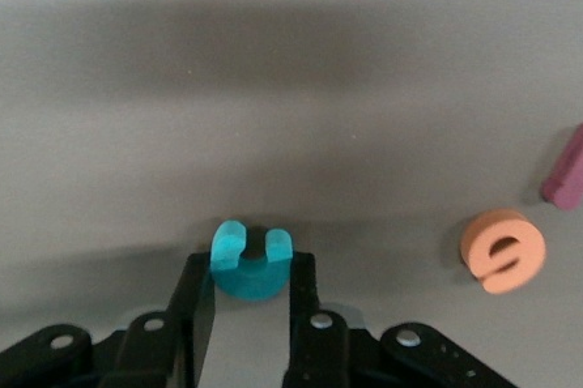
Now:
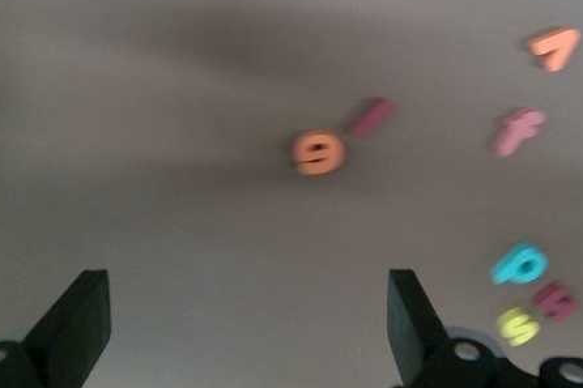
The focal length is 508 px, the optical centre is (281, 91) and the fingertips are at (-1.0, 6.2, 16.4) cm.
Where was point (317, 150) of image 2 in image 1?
[503, 248]
